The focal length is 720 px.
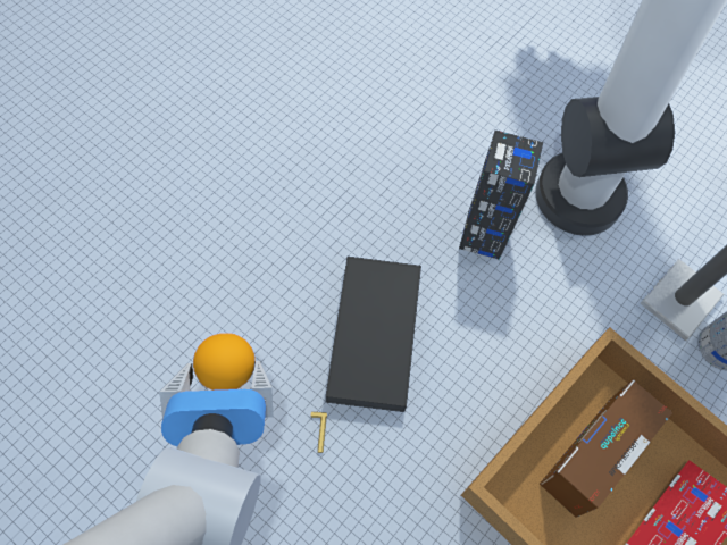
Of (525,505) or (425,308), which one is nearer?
(525,505)

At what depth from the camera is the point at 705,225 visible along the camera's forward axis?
3.735ft

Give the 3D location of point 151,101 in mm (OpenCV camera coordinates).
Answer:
(-350, -283, 1206)

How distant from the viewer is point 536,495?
0.955 meters

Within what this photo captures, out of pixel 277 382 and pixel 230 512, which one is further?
pixel 277 382

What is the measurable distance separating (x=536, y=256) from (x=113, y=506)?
2.289 ft

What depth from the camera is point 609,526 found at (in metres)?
0.940

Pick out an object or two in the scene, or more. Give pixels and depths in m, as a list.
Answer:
- hex key [322,429]: 0.981 m
- box [374,335]: 1.011 m

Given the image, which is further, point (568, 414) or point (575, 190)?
point (575, 190)

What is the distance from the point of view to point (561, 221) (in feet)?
3.629

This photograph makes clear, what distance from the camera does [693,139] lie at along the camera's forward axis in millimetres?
1208

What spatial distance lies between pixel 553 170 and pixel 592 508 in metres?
0.524

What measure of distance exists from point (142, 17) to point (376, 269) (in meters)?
0.643

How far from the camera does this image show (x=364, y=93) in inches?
48.28

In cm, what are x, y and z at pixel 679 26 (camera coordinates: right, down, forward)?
(34.6, -27.0, 76.9)

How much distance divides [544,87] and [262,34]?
50.4 centimetres

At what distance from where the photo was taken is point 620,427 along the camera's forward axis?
2.941ft

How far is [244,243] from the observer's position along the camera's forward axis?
1102mm
